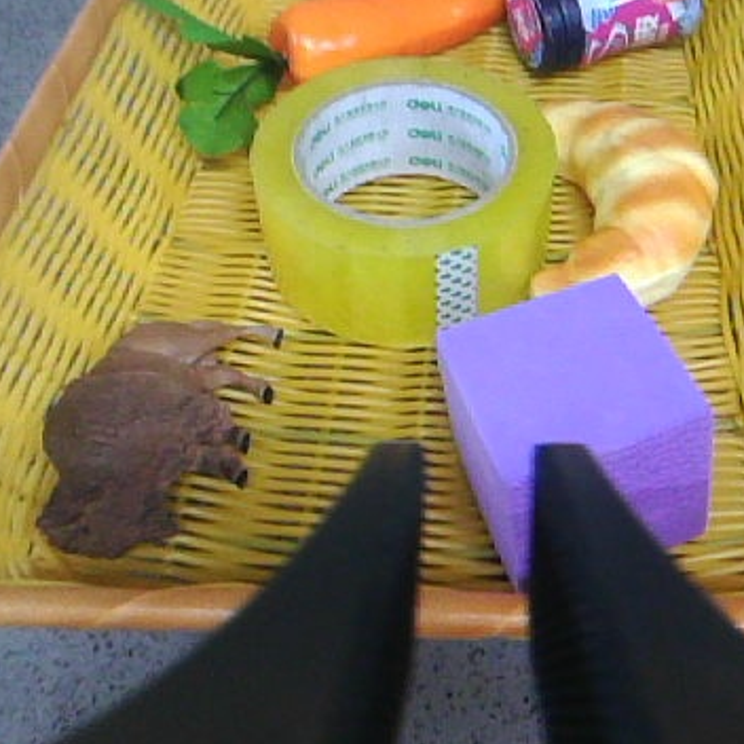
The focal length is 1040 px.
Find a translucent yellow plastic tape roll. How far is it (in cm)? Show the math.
Location: (373, 277)
Edge pixels: (258, 202), (548, 202)
Size in the image = 548 - 258 = 290 px
Real size: about 9.9 cm
Depth = focal length * real size / size in the image = 1040 * 9.9 / 290 = 35.5 cm
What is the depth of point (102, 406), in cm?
30.7
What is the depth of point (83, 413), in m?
0.307
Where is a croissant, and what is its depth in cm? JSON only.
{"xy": [641, 170], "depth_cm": 37.8}
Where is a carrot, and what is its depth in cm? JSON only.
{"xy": [326, 32], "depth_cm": 43.8}
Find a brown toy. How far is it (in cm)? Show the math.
Location: (138, 423)
Edge pixels: (45, 428), (245, 448)
Size in the image = sqrt((245 - 45)^2 + (448 - 428)^2) = 201 px
Real size: about 5.8 cm
Depth = focal length * real size / size in the image = 1040 * 5.8 / 201 = 30.0 cm
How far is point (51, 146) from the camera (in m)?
0.350
